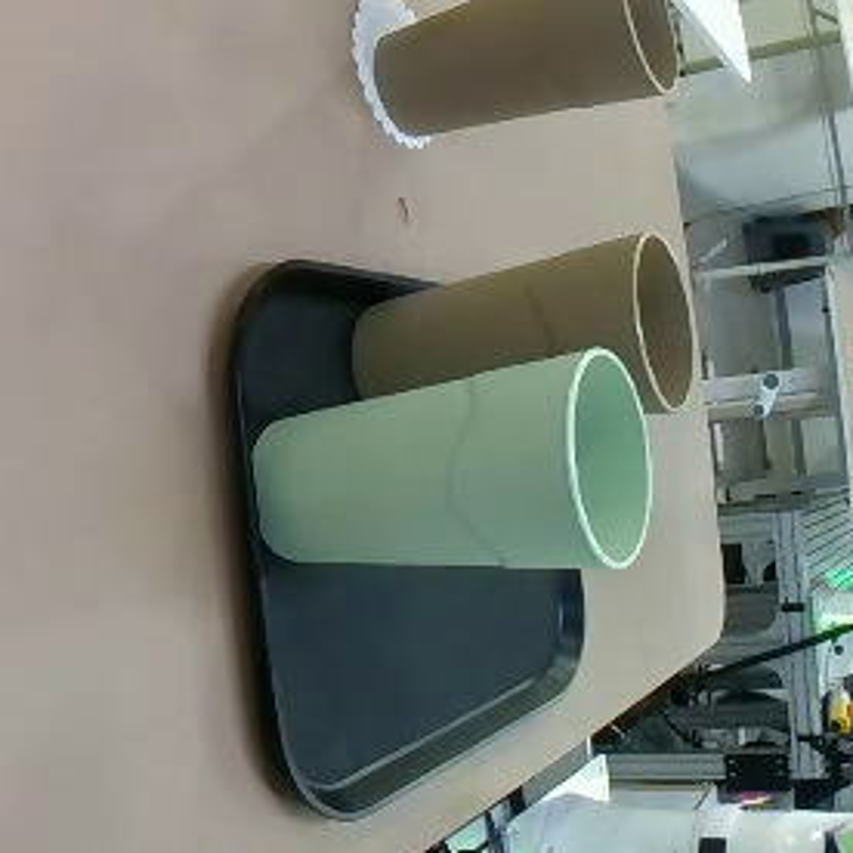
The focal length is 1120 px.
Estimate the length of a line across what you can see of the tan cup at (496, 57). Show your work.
True span ≈ 16.7 cm
Edge pixels: (378, 87), (666, 15)
Span in pixels = √((666 − 378)² + (87 − 15)²) = 297 px
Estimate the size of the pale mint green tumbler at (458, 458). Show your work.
True span ≈ 17.0 cm
Edge pixels: (254, 458), (650, 458)
Span in pixels = 650 − 254 = 396 px
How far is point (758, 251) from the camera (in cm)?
499.8
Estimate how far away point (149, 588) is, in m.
0.424
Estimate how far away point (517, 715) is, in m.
0.668
